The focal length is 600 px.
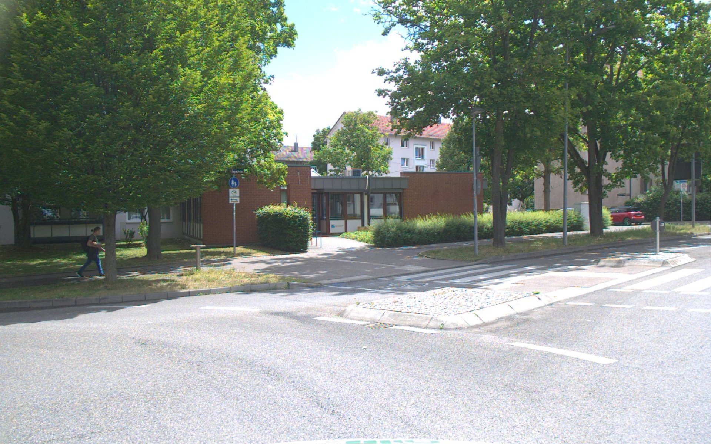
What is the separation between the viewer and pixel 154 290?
14948mm

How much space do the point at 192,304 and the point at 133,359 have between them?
18.4 ft

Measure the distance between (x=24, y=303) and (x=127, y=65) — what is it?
5.78m

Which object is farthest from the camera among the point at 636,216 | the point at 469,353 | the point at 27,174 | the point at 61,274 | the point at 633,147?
the point at 636,216

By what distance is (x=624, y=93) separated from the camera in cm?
2731

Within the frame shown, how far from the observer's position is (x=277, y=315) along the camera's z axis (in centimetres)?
1079

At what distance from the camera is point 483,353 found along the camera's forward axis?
6.93 metres

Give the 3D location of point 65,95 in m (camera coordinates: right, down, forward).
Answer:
(-6.47, -2.57, 13.08)

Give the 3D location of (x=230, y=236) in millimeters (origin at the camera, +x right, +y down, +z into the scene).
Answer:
(-6359, 827, 29025)

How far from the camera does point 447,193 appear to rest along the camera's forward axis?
37.4 m

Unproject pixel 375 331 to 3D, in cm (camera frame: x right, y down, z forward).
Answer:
(20, 159, 880)

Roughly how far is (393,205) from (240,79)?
24.5 m

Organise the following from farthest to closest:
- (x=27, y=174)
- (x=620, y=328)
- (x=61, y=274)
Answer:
(x=61, y=274) > (x=27, y=174) > (x=620, y=328)

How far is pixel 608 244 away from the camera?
2555cm

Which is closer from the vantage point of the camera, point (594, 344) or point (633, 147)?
point (594, 344)

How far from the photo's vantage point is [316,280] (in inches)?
661

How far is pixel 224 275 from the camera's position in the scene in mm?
17963

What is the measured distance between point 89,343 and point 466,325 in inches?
220

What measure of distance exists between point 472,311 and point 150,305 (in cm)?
742

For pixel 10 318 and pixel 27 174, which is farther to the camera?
pixel 27 174

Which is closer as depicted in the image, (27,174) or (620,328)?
(620,328)

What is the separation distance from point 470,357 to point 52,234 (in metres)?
36.4

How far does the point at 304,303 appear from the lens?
41.0 feet
